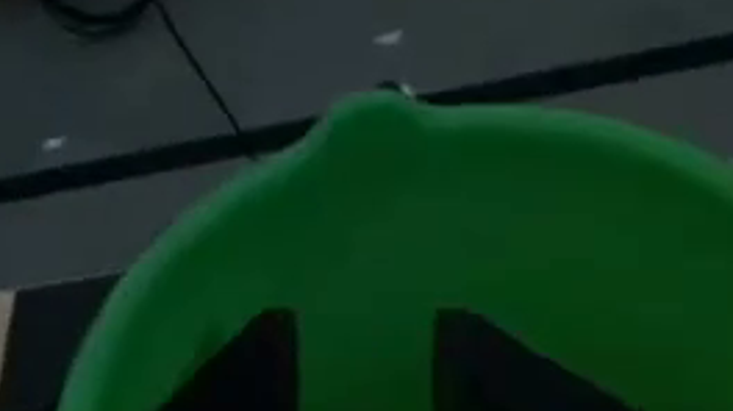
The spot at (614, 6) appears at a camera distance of 6 ft.
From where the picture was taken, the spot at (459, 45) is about 6 ft away.
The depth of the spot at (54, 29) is 7 ft.
